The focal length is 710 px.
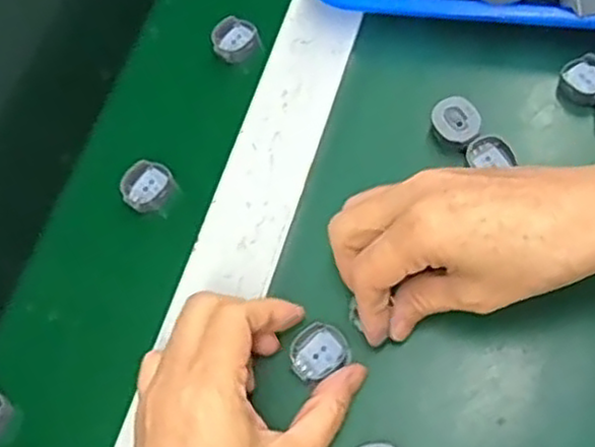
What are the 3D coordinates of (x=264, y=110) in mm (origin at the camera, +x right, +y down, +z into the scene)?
(-19, -69, 430)

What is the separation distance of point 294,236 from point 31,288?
160 mm

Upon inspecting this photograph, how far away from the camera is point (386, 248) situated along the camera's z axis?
31.6cm

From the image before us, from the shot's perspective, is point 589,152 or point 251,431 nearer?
point 251,431

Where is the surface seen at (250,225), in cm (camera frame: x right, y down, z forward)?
(-2.5, 0.0, 40.5)

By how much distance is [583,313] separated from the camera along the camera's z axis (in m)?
0.349

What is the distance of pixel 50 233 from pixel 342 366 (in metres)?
0.202

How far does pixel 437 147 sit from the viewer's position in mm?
407

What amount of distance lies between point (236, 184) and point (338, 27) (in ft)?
0.387

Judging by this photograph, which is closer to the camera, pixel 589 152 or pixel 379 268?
pixel 379 268

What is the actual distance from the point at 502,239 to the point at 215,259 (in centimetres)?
17.0

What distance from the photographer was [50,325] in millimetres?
429

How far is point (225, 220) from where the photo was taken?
0.408 m

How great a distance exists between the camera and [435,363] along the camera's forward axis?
0.358m

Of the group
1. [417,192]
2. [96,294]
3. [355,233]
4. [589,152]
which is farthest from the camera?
[96,294]

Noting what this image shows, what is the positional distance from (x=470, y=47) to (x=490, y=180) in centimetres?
13.8

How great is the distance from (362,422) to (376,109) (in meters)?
0.176

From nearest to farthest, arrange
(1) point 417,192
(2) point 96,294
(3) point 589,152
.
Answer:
(1) point 417,192 < (3) point 589,152 < (2) point 96,294

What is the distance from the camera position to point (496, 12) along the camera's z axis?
1.289 ft

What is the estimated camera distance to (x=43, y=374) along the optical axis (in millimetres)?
425

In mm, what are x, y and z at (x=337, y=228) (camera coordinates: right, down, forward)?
(21, 2, 350)

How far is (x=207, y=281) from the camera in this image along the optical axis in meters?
0.397
